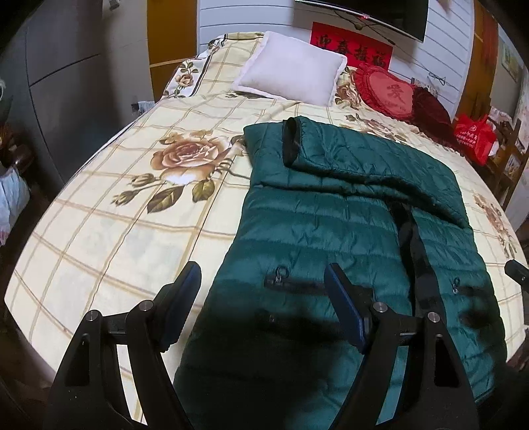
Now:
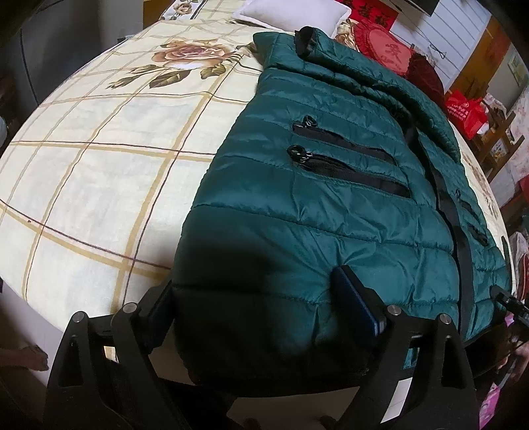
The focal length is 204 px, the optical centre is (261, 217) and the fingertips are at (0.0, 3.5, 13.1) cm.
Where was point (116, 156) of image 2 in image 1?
[126, 297]
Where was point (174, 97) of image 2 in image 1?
[167, 231]
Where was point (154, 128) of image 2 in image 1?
[152, 271]
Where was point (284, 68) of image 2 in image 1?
[269, 185]
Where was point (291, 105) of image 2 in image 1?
[266, 251]
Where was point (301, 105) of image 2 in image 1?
[277, 246]
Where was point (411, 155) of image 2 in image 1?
[397, 271]
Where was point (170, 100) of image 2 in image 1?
[164, 235]
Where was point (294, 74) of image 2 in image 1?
[278, 192]
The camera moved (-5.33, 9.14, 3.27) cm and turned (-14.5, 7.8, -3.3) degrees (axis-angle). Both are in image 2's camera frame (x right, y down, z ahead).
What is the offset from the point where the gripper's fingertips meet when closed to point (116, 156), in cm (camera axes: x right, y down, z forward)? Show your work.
In image 1: (126, 297)
Lens distortion: too large to triangulate
Depth: about 14.5 cm
Right of the camera: about -13.1 cm
Down from the camera: about -5.5 cm
Offset = (right, down, depth) - fingertips = (-13.1, -5.5, 14.5) - (0.0, 3.5, 13.1) = (-13.1, -9.0, 1.4) cm
Would the fingertips close on that exact spot? no
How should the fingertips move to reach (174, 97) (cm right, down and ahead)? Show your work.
In image 1: (167, 231)
Lens distortion: too large to triangulate
Depth: about 19.6 cm
Right of the camera: about -10.4 cm
Down from the camera: about -14.2 cm
Offset = (right, down, depth) - fingertips = (-10.4, -14.2, 19.6) - (0.0, 3.5, 13.1) = (-10.4, -17.7, 6.5) cm
Would the fingertips close on that exact spot? no
